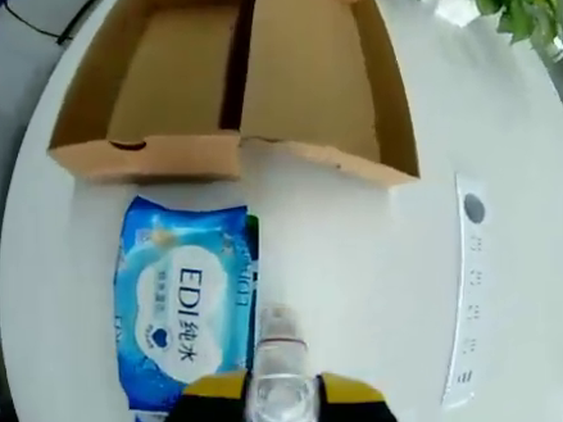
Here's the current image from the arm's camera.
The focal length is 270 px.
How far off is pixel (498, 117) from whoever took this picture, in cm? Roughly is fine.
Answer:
Roughly 33 cm.
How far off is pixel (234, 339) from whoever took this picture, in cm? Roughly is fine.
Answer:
Roughly 19 cm.
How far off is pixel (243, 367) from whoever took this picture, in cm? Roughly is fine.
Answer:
Roughly 18 cm.
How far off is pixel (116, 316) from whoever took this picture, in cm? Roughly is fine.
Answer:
Roughly 18 cm.
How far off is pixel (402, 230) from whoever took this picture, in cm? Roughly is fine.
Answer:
Roughly 26 cm.
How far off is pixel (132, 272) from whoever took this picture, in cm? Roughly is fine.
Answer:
Roughly 19 cm.
